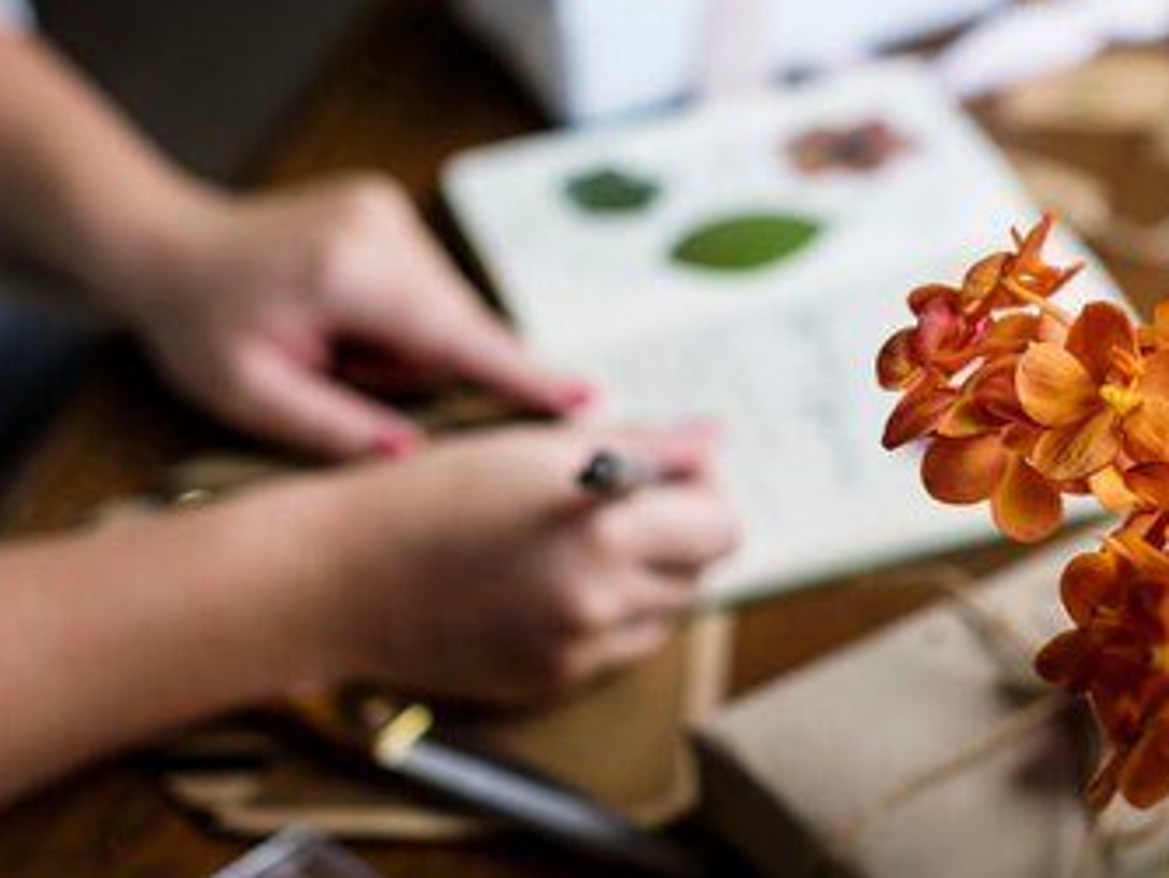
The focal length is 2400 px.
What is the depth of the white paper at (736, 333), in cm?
91.4
